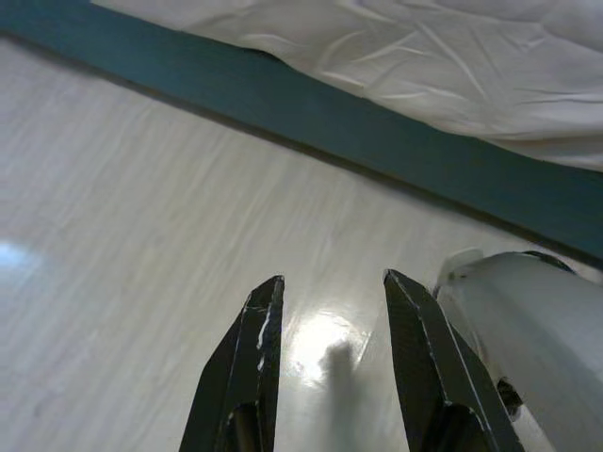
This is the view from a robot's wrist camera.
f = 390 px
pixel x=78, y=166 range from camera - 66.2 cm.
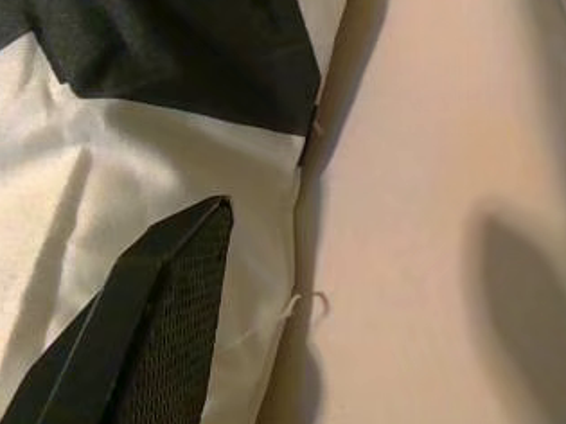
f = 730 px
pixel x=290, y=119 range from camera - 20.6 cm.
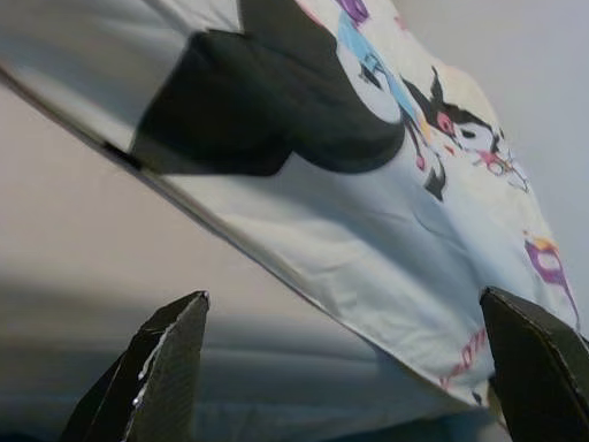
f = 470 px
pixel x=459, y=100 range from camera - 79.4 cm.
